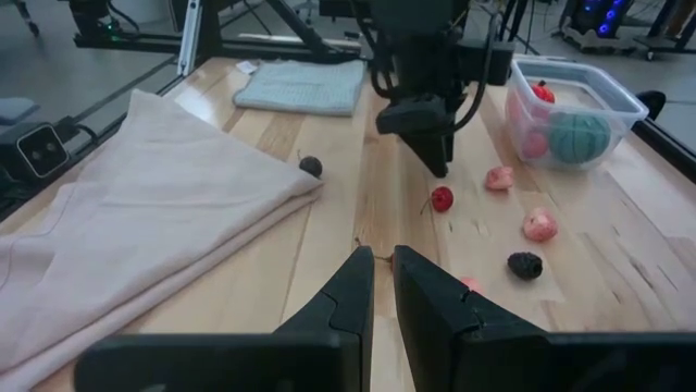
- In the photo, does the beige cloth at column 179, row 192 lie right or left of the dark berry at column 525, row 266?
- left
- Which way — left or right — should the gripper slide to line up with the red cherry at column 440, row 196?
- right
- Should the gripper move down or up in the image if it needs to back off from the dark berry?
- up
- Which way, up or down in the image, would the dark berry have to slide to end up at the red cherry?
- up
